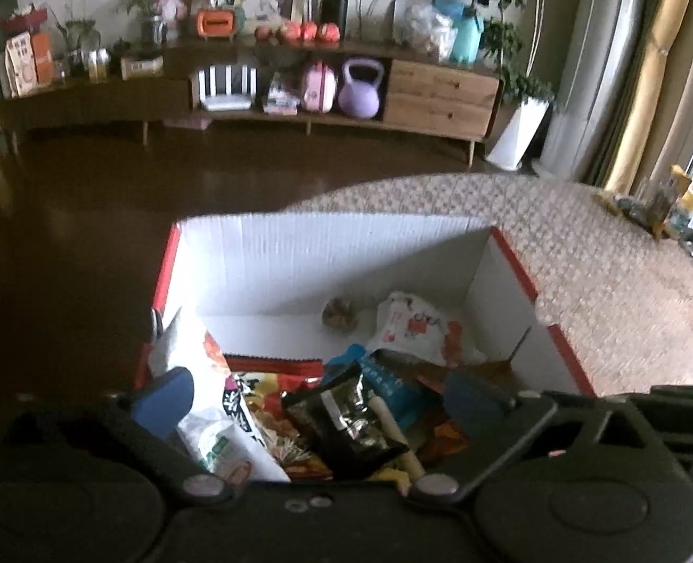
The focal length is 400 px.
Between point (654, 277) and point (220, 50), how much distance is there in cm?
173.3

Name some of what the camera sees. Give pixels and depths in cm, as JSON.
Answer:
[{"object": "pale sausage stick", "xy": [392, 427], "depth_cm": 25.9}, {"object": "round brown snack", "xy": [339, 313], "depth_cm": 34.4}, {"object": "blue packet", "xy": [392, 385], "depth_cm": 29.4}, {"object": "black foil packet", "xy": [344, 417], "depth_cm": 22.9}, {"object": "long sideboard", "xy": [437, 99], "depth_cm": 156.1}]

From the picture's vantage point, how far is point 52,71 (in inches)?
54.55

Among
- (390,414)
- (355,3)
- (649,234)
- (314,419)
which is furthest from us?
(355,3)

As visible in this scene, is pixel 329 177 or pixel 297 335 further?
pixel 329 177

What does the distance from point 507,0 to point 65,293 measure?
2077mm

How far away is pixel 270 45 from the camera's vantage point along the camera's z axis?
1.407m

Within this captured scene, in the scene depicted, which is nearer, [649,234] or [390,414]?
[390,414]

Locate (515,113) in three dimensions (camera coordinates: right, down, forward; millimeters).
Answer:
(785, -764, 1593)

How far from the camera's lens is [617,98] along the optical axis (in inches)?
55.72

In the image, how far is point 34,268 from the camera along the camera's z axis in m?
1.020

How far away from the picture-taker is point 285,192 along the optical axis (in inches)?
56.78

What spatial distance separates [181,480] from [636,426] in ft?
0.337

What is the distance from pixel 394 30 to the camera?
1.603 metres

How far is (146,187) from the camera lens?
1381 mm

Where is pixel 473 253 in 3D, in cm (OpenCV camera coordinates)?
(12.0, -2.6, 36.0)

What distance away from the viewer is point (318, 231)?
12.64 inches

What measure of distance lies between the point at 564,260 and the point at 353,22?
5.429 ft
